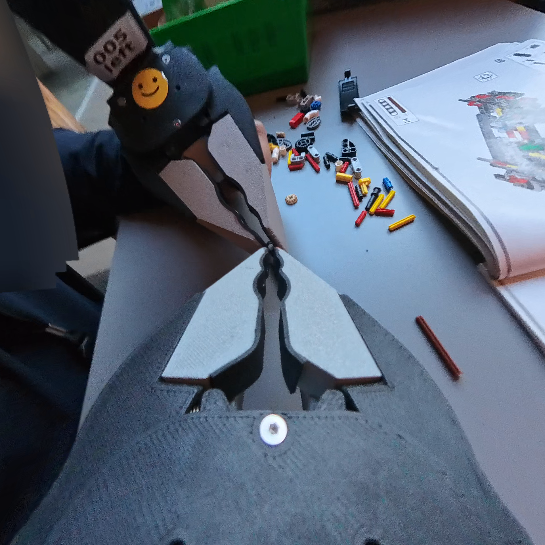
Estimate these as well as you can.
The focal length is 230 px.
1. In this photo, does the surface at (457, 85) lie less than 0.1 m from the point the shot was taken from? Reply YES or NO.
NO
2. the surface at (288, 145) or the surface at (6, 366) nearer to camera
surface at (6, 366)
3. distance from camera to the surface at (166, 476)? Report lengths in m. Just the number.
0.043
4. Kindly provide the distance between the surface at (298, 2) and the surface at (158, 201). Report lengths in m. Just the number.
0.284
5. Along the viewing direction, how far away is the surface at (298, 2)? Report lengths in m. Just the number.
0.265
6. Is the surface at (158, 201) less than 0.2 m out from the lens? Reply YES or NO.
NO
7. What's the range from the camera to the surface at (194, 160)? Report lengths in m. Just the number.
0.156
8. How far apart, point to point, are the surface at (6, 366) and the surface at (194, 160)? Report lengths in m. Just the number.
0.225
